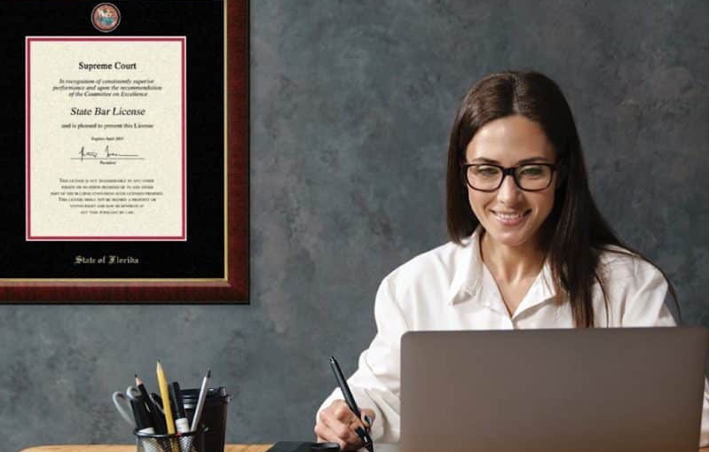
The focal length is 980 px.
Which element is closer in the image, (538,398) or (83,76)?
(538,398)

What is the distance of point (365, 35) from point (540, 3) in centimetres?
55

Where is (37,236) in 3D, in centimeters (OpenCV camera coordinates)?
(-99, 3, 310)

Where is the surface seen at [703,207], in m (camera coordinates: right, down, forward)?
(1.06, -0.06, 2.98)

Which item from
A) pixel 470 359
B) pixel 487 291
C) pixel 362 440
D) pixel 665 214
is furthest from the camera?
pixel 665 214

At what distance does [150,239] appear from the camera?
3089mm

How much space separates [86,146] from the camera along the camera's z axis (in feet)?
10.1

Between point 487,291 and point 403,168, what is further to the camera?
point 403,168

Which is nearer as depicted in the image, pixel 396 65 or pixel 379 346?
pixel 379 346

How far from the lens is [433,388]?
1.26 meters

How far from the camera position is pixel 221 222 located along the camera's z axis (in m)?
3.06

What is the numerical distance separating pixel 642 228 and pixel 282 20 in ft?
4.19

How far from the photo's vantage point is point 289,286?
305 cm

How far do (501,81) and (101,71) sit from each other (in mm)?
1416

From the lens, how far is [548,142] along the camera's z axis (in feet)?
7.17

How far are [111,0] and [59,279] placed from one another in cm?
88

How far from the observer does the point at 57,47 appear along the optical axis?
3.09 meters

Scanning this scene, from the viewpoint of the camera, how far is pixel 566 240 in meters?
2.22

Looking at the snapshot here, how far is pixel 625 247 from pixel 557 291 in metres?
0.23

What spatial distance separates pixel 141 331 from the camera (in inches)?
121

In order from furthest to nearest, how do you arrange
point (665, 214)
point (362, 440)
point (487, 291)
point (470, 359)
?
point (665, 214) > point (487, 291) > point (362, 440) > point (470, 359)

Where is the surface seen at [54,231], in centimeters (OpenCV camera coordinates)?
(-94, 2, 310)

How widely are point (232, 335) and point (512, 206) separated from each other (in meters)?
1.24
